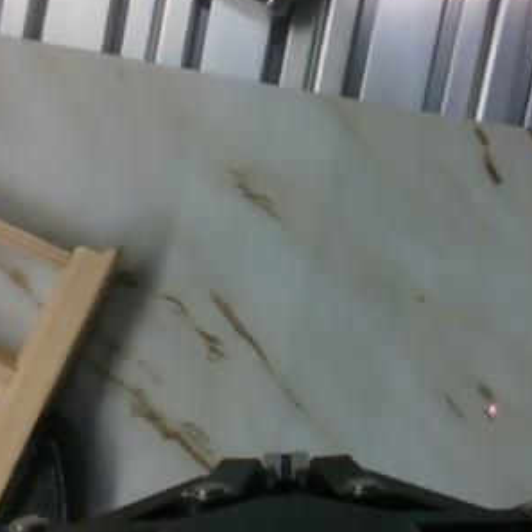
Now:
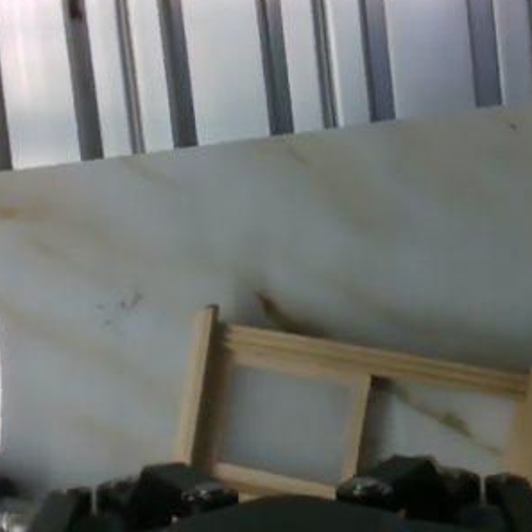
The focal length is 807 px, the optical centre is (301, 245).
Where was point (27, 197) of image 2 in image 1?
out of view
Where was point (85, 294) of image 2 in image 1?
out of view
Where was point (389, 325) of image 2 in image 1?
out of view
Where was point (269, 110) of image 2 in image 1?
out of view
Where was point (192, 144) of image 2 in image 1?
out of view
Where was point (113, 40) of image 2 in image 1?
out of view
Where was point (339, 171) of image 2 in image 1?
out of view
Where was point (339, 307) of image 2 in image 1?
out of view
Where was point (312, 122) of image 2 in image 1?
out of view
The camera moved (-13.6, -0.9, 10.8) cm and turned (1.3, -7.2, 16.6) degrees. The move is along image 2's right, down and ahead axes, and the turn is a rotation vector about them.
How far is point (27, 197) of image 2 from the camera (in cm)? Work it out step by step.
Match in image 1: out of view, so can't triangulate
Depth ~ 33.5 cm
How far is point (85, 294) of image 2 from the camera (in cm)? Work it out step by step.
Match in image 1: out of view, so can't triangulate
Depth ~ 33.3 cm
